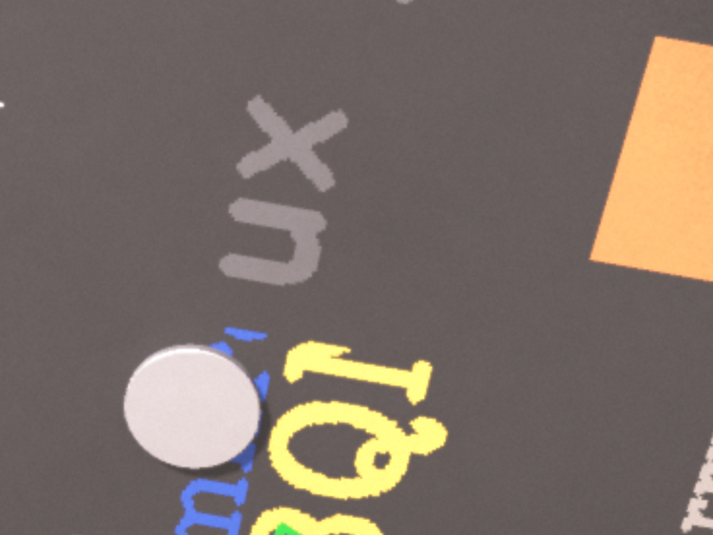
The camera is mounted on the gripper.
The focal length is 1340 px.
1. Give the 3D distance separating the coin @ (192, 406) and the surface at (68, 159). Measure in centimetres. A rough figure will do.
~4 centimetres
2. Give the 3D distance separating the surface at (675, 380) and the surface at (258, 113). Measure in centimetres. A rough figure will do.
~7 centimetres
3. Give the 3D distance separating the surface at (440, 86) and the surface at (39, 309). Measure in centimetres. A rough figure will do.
~7 centimetres
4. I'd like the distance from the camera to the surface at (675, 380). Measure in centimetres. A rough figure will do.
Estimated at 20 centimetres.
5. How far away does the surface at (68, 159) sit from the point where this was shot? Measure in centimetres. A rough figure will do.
About 19 centimetres.
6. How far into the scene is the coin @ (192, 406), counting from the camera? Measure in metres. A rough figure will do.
I'd estimate 0.20 metres.
